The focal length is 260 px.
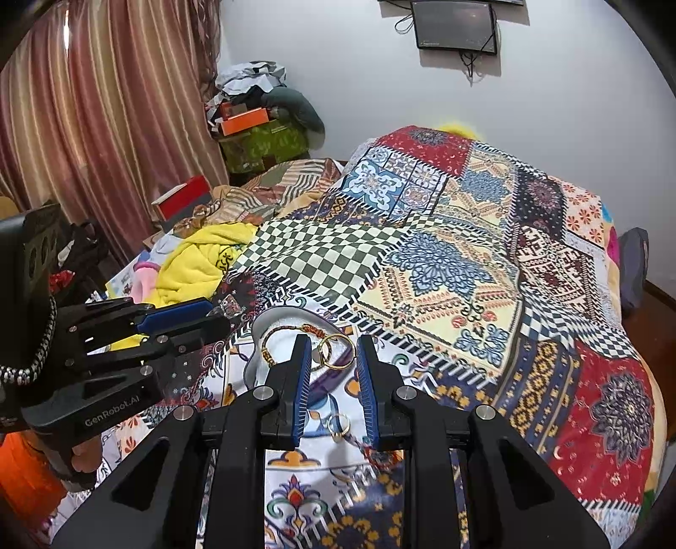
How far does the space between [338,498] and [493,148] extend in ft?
2.659

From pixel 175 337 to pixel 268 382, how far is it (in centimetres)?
8.0

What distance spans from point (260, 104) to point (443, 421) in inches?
65.87

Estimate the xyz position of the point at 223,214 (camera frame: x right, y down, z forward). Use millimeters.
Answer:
(-361, -221, 823)

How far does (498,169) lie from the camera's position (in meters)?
0.518

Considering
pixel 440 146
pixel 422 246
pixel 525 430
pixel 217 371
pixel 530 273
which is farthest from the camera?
pixel 440 146

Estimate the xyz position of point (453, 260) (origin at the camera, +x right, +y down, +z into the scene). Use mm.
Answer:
(153, -23, 295)

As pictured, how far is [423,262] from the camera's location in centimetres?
28.4

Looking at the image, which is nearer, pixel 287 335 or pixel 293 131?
pixel 287 335

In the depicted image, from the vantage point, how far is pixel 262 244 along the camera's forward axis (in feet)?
1.412

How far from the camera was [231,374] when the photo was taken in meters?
0.251

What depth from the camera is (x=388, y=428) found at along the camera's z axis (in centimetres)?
6.6

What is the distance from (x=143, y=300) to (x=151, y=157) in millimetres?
1343

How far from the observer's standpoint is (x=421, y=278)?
27.4cm

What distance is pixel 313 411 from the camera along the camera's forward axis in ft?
0.694

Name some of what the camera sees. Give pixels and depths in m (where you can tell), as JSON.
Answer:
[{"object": "tray", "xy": [257, 333], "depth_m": 0.241}, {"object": "beaded bracelet", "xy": [287, 333]}, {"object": "quilt", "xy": [464, 270], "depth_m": 0.270}]

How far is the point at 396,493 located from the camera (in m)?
0.149

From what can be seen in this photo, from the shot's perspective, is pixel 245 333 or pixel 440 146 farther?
pixel 440 146
